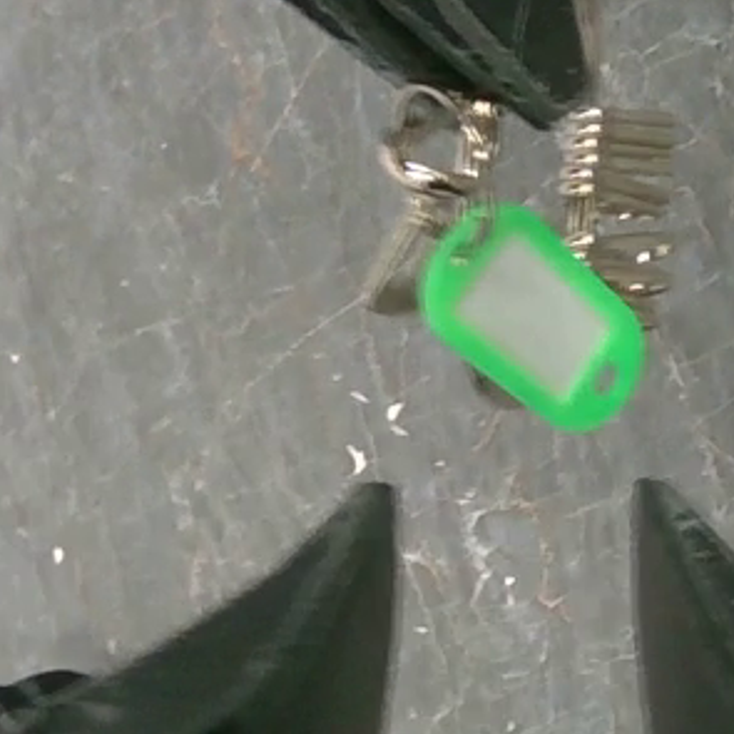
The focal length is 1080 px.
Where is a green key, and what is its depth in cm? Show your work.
Pixel: (521, 304)
Edge pixels: (481, 372), (587, 267)
Apparent size = √((587 - 481)² + (372 - 267)²) = 149 px
True size ≈ 2.0 cm
Distance = focal length × true size / apparent size = 1080 × 2.0 / 149 = 14.5 cm
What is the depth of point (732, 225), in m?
0.299
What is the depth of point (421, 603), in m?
0.369
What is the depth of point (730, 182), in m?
0.299
